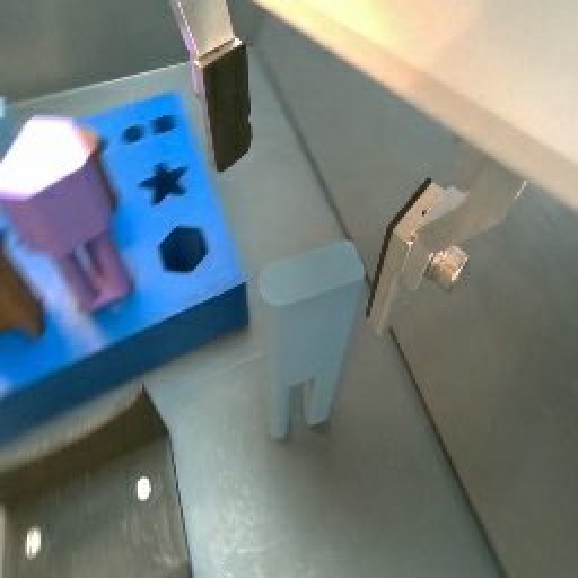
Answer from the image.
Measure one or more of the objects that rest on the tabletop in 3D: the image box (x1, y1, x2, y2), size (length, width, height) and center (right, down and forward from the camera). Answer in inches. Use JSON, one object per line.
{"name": "light blue plastic peg", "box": [260, 242, 366, 438], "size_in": [2.0, 0.9, 5.9], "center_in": [0.3, 1.5, 9.2]}

